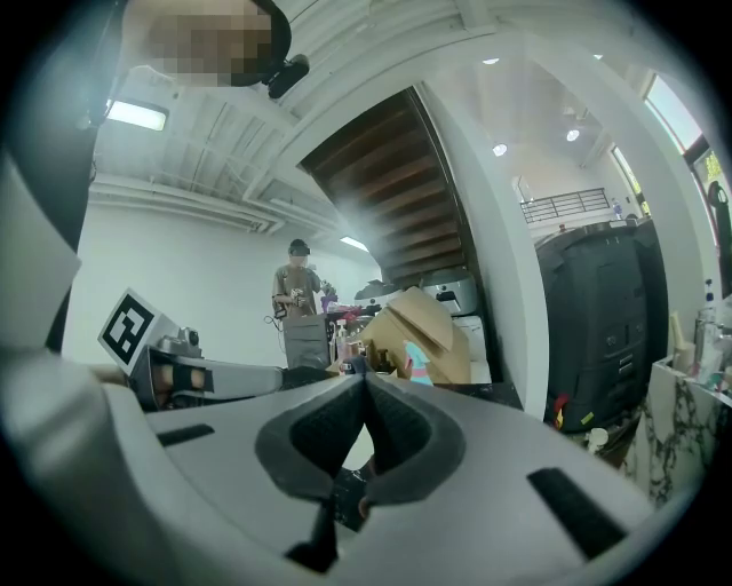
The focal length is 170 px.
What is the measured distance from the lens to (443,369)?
20.36 inches

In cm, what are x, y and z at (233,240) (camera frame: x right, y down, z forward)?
(-186.1, -69.8, 203.5)

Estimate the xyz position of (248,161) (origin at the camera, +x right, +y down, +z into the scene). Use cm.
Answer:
(-127.2, -139.3, 139.7)

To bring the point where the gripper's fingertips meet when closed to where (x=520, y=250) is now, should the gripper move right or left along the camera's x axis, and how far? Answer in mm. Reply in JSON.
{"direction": "right", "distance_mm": 615}

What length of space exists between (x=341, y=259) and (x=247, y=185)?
2230 millimetres

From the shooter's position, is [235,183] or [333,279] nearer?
[235,183]

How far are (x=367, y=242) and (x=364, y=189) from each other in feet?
2.398

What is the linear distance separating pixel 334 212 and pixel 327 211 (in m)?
0.113

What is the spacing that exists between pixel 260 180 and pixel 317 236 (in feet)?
5.264

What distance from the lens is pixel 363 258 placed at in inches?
161.57

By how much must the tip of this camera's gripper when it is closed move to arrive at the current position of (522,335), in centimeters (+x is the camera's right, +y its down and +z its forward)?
(67.4, 14.1, 47.2)

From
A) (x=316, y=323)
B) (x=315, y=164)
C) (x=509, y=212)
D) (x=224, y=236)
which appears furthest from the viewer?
(x=224, y=236)

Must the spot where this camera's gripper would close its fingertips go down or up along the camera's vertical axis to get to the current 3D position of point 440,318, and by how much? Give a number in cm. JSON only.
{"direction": "down", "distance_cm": 6.8}

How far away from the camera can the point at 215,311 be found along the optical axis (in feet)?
5.822

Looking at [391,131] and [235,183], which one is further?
[235,183]

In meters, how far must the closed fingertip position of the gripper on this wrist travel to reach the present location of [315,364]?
1.075

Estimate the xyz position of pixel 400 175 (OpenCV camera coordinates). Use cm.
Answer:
(34.4, -114.2, 151.7)

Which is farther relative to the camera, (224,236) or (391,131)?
(224,236)

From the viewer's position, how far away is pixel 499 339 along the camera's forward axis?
122.9 cm

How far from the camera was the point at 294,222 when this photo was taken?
246.3 centimetres

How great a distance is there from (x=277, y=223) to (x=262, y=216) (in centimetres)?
26.2

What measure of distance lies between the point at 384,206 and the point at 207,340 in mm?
2691

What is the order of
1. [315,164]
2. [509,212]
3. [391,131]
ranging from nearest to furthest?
[509,212], [391,131], [315,164]

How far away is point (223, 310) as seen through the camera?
1854 mm

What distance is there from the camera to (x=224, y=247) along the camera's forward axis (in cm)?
192.9

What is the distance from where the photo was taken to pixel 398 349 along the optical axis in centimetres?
58.6

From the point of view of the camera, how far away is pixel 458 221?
5.786 feet
